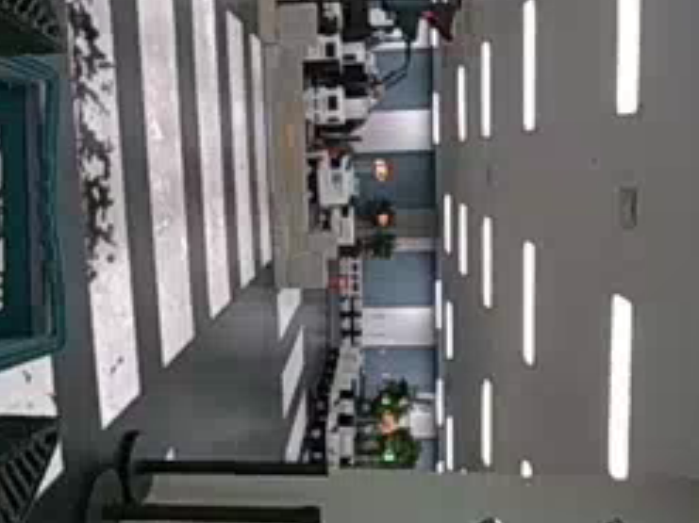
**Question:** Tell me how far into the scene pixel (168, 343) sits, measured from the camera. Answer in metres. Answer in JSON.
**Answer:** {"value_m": 3.24}

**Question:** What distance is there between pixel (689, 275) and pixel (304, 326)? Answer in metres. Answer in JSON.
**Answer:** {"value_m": 6.29}

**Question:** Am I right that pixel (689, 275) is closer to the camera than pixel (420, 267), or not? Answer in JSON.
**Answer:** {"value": true}

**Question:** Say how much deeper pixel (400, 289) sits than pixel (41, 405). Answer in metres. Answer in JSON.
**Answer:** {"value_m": 11.98}

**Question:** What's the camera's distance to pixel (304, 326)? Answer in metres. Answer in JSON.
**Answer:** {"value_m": 9.05}

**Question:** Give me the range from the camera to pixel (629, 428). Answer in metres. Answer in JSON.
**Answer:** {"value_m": 4.10}

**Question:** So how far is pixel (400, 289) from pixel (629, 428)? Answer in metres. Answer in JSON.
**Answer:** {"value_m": 9.90}

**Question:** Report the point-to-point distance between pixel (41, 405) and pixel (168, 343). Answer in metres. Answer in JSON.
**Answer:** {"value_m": 1.25}

